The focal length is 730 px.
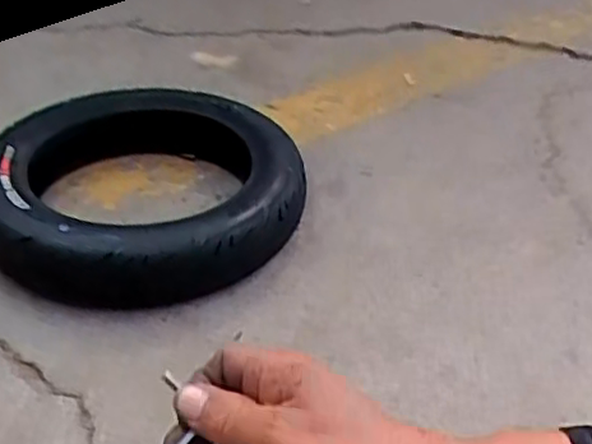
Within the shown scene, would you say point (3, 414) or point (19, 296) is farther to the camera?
point (19, 296)

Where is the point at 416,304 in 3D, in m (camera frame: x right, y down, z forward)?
(0.128, 0.087, 0.770)

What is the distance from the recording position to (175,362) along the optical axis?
2.232 ft

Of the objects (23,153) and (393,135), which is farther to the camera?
(393,135)

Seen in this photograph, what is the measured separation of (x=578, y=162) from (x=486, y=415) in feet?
1.758

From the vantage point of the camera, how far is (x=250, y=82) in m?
1.099

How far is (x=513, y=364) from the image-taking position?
0.713 metres

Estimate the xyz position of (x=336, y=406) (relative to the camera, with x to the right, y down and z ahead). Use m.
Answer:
(0.017, 0.078, 0.310)

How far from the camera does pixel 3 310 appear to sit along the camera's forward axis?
0.720m

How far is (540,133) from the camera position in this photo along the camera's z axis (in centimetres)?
109.2

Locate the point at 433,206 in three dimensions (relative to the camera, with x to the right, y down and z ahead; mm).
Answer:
(166, -19, 878)

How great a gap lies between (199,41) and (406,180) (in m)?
0.433

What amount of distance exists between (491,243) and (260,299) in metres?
0.295

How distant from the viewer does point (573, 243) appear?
2.884ft

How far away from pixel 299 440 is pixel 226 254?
44.0cm

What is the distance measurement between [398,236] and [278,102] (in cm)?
32.0

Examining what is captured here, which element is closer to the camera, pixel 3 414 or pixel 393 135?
pixel 3 414

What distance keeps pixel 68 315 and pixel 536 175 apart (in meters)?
0.648

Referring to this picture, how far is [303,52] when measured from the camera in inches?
43.75

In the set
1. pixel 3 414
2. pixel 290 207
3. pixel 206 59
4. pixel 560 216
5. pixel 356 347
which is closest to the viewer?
pixel 3 414

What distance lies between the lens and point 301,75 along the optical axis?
1061 millimetres

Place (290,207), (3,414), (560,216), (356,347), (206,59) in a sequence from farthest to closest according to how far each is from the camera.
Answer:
(206,59)
(560,216)
(290,207)
(356,347)
(3,414)

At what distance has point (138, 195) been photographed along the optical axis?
0.875 m
